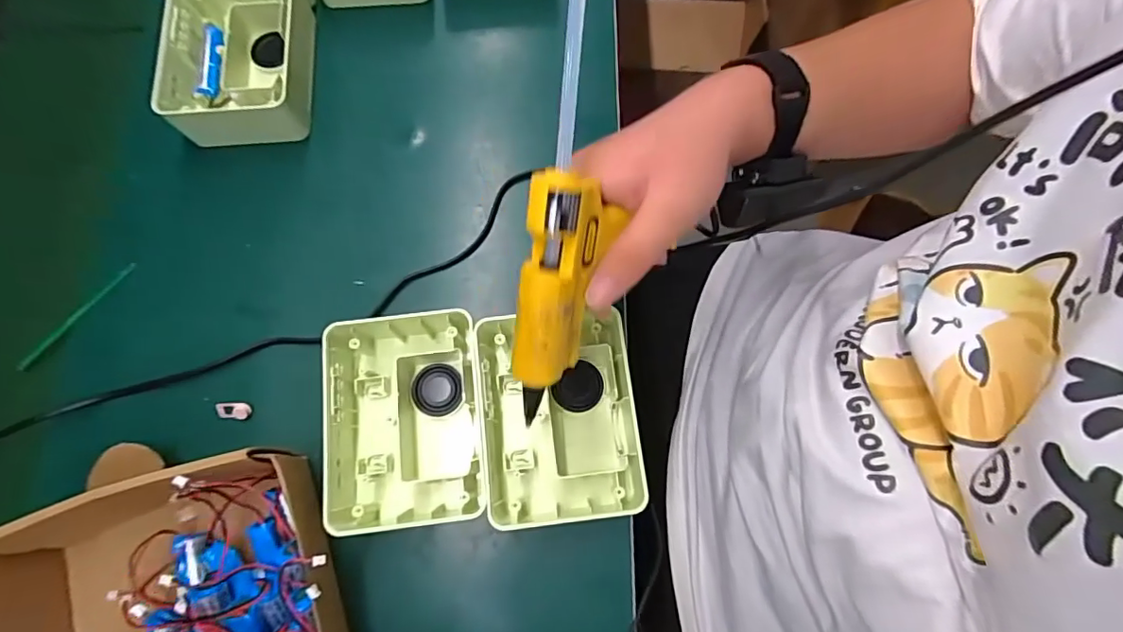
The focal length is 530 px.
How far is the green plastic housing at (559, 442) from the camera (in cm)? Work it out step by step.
Endpoints: (512, 315), (512, 530)
Physical size ~ 15.4 cm
Size in pixels = 530 - 315 = 215 px
Distance from the camera = focal length * physical size / size in pixels = 530 * 15.4 / 215 = 38.0 cm
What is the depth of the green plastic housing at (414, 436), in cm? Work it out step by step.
Endpoints: (401, 314), (401, 529)
Physical size ~ 15.4 cm
Size in pixels = 529 - 314 = 215 px
Distance from the camera = focal length * physical size / size in pixels = 530 * 15.4 / 215 = 38.0 cm
